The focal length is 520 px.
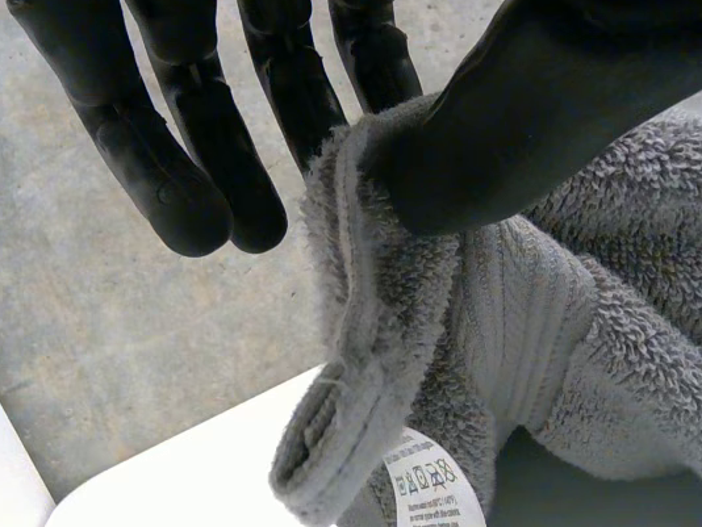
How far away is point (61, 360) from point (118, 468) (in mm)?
144

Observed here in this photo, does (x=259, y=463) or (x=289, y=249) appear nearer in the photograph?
(x=259, y=463)

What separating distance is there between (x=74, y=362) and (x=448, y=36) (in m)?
0.63

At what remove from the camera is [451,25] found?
0.70 m

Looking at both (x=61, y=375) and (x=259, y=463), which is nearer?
(x=259, y=463)

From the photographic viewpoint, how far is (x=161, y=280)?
0.62 metres

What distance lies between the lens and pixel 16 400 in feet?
1.92

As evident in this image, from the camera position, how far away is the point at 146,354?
2.033ft

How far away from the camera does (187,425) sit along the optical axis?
637 millimetres

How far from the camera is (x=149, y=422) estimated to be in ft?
2.05

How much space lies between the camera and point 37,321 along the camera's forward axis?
0.58 metres

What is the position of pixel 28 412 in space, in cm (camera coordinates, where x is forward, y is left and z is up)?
(58.9, 37.5, -17.3)

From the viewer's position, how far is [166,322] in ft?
2.04

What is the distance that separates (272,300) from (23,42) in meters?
0.40

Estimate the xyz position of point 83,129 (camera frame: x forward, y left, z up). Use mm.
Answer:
(579, 306, 154)

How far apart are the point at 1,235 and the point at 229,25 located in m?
0.35
